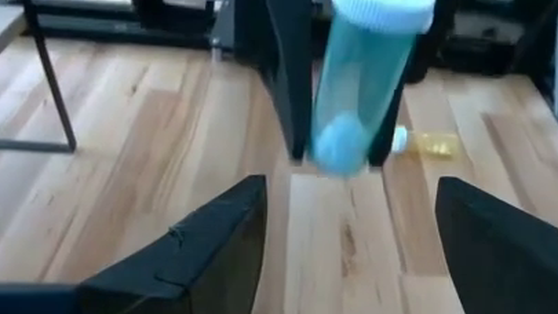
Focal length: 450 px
The yellow bottle to the right of the gripper? Reply YES or NO. YES
If the gripper were moved 71 cm forward, would its fingertips stop short of the yellow bottle? Reply YES or NO. NO
